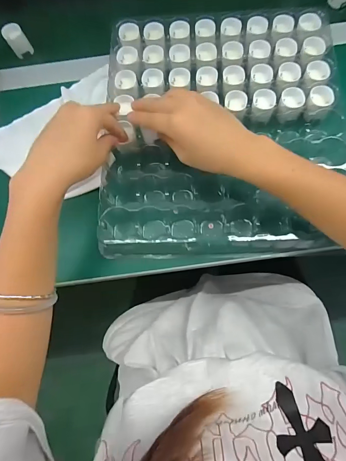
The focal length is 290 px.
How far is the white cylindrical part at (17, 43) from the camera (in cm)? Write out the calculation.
Edges: (3, 25), (23, 57)
Physical size ≈ 5.8 cm
Size in the image = sqrt((23 - 3)^2 + (57 - 25)^2) = 38 px
Depth = focal length * physical size / size in the image = 290 * 5.8 / 38 = 44.3 cm
